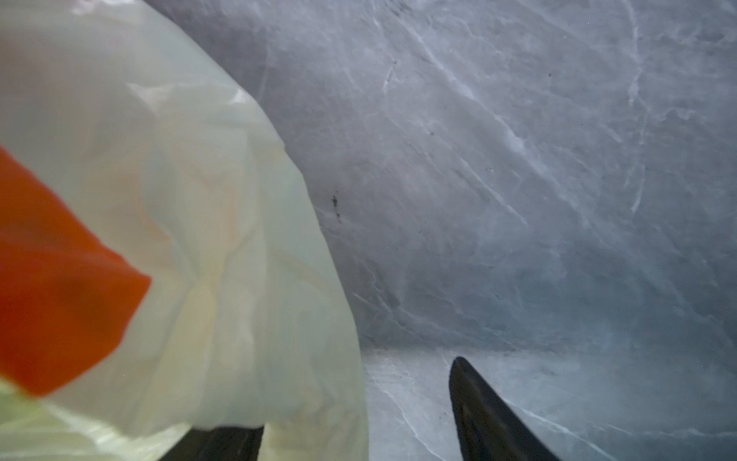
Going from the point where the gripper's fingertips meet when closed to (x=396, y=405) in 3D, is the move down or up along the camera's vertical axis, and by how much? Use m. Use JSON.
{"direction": "down", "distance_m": 0.048}

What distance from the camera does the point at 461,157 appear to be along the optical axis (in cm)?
15.0

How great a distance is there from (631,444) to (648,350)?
0.173 ft

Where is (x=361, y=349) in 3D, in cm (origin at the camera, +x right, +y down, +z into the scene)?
(0.1, 6.8, 14.8)

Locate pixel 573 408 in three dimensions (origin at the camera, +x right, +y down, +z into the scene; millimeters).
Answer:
(126, 102, 152)

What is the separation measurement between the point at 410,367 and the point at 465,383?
2.95 inches

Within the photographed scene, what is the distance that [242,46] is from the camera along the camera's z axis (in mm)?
146

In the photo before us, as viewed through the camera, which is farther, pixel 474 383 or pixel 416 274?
pixel 416 274

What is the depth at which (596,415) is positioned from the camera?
152 millimetres

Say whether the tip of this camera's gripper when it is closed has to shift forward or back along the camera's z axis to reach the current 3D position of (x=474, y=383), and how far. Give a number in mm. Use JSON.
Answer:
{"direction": "back", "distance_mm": 18}

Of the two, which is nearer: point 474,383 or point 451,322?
point 474,383

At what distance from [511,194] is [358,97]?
0.340ft

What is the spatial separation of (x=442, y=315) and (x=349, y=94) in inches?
5.16

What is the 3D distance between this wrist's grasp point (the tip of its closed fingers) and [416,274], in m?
0.068

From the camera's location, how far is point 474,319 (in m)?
0.150

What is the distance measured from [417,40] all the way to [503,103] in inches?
2.40

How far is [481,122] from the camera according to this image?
15.1 cm

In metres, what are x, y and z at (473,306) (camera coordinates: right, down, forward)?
(0.066, 0.045, 0.150)

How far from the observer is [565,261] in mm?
152

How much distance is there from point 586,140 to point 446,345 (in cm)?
14.0

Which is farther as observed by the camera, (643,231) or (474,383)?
(643,231)

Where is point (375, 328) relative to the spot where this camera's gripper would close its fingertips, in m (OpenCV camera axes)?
(0.010, 0.006, 0.054)

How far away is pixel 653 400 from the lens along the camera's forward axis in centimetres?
15.3

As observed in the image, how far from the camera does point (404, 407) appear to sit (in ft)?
0.489

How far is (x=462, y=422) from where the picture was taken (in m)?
0.085
